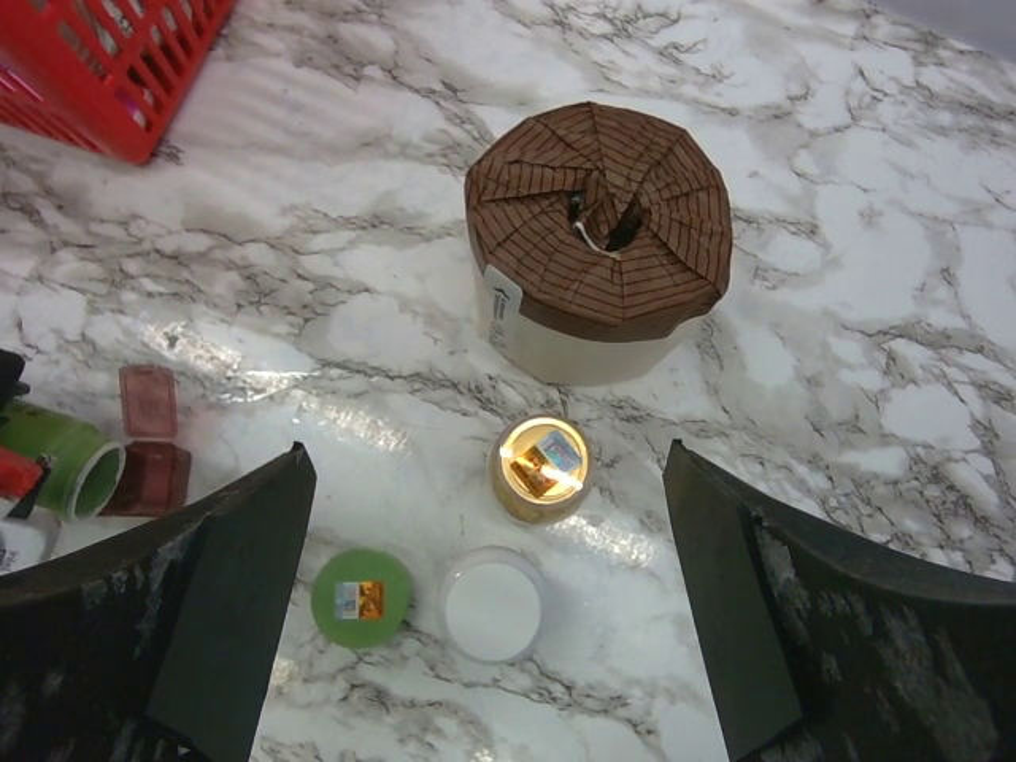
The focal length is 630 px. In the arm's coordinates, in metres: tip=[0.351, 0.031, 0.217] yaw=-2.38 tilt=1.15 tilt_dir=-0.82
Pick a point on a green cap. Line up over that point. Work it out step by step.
Green cap: pixel (361, 591)
Spot straight below the gripper: (488, 521)
Gap right in the image ≈ -0.065 m
Gap up in the image ≈ -0.036 m
Image right, in the arm's axes = (cos(yaw), sin(yaw)) = (cos(-2.38), sin(-2.38)) = (-0.724, -0.690)
Image up, in the arm's axes = (-sin(yaw), cos(yaw)) = (0.690, -0.724)
Move = gap right · image right + gap up · image up = -0.065 · (-0.724, -0.690) + (-0.036) · (0.690, -0.724) = (0.022, 0.071) m
Goal = tip + move = (0.351, 0.031) + (0.022, 0.071) = (0.373, 0.102) m
Length of the move = √(0.022² + 0.071²) = 0.074 m
Lined up already (within 0.02 m)? 0.074 ≥ 0.02, so no
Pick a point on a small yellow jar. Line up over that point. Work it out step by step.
Small yellow jar: pixel (542, 464)
Spot straight below the gripper: (488, 521)
Gap right in the image ≈ 0.023 m
Gap up in the image ≈ 0.017 m
Image right, in the arm's axes = (cos(yaw), sin(yaw)) = (cos(-2.38), sin(-2.38)) = (-0.724, -0.690)
Image up, in the arm's axes = (-sin(yaw), cos(yaw)) = (0.690, -0.724)
Move = gap right · image right + gap up · image up = 0.023 · (-0.724, -0.690) + 0.017 · (0.690, -0.724) = (-0.005, -0.028) m
Goal = tip + move = (0.351, 0.031) + (-0.005, -0.028) = (0.346, 0.003) m
Length of the move = √((-0.005)² + (-0.028)²) = 0.028 m
Lined up already (within 0.02 m)? 0.028 ≥ 0.02, so no
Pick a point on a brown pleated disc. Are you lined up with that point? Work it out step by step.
Brown pleated disc: pixel (597, 205)
Spot straight below the gripper: (488, 521)
Gap right in the image ≈ 0.047 m
Gap up in the image ≈ 0.126 m
Image right, in the arm's axes = (cos(yaw), sin(yaw)) = (cos(-2.38), sin(-2.38)) = (-0.724, -0.690)
Image up, in the arm's axes = (-sin(yaw), cos(yaw)) = (0.690, -0.724)
Move = gap right · image right + gap up · image up = 0.047 · (-0.724, -0.690) + 0.126 · (0.690, -0.724) = (0.053, -0.124) m
Goal = tip + move = (0.351, 0.031) + (0.053, -0.124) = (0.404, -0.093) m
Length of the move = √(0.053² + (-0.124)²) = 0.135 m
Lined up (within 0.02 m)? 0.135 ≥ 0.02, so no
